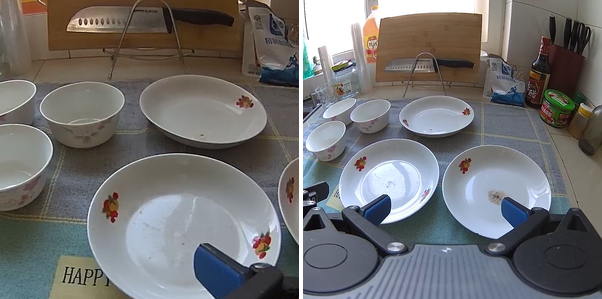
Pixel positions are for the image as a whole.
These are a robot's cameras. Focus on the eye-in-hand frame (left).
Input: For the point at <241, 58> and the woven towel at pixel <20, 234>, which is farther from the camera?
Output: The point at <241, 58> sits farther back.
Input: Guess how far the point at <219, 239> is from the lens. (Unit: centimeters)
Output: Roughly 29.1 centimeters from the viewpoint.
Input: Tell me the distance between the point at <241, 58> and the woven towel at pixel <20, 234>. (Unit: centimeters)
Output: It's about 57.0 centimeters.
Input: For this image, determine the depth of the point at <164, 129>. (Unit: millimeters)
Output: Roughly 388 millimeters from the viewpoint.
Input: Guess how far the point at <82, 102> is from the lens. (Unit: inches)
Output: That's 17.0 inches.
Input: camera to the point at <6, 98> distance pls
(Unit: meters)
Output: I'd estimate 0.438 meters.
